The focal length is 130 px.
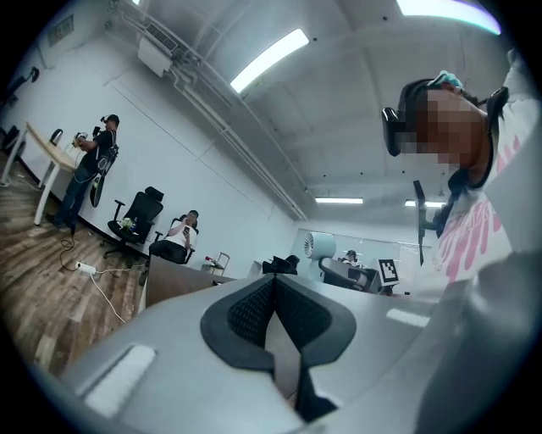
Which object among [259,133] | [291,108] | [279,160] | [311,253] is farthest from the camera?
[279,160]

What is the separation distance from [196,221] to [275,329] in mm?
2261

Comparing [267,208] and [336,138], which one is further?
[267,208]

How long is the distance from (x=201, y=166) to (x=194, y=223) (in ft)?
3.81

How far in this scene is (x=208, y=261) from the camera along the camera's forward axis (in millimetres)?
2469

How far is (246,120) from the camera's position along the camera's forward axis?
2.61 metres

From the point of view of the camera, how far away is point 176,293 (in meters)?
0.37

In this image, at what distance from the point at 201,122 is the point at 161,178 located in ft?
4.76

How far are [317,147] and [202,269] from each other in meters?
3.90

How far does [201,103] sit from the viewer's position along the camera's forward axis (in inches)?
64.46

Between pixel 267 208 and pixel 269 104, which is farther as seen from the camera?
pixel 267 208

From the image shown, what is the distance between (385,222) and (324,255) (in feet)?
13.50

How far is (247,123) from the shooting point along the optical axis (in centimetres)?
268.2

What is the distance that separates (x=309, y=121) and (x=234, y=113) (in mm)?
1723

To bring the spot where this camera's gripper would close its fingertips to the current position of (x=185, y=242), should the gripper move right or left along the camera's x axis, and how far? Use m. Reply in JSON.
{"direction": "left", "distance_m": 1.404}

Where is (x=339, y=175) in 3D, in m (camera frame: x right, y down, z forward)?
(1.939, -1.083, 3.394)

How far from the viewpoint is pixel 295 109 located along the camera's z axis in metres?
2.21

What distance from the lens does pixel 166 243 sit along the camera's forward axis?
4.735 ft

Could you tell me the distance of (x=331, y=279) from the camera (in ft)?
0.72

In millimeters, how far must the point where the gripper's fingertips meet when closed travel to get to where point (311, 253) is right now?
156

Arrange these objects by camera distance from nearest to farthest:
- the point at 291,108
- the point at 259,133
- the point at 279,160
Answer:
the point at 291,108 → the point at 259,133 → the point at 279,160

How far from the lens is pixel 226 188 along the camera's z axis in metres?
2.79

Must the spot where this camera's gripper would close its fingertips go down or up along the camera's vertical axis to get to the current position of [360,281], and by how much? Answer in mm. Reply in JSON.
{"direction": "down", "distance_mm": 84}

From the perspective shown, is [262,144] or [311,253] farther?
[262,144]

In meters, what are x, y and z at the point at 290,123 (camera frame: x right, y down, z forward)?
(0.404, -2.068, 2.574)

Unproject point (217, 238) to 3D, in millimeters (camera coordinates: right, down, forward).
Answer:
(-1229, 570, 2681)

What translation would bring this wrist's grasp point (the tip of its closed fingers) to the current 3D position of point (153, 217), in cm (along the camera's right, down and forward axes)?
(-186.6, 1.5, 146.3)
